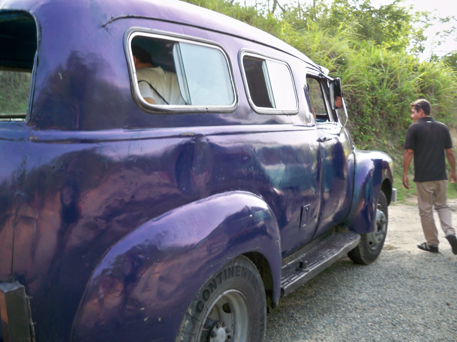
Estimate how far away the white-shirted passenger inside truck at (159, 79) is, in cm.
205.9
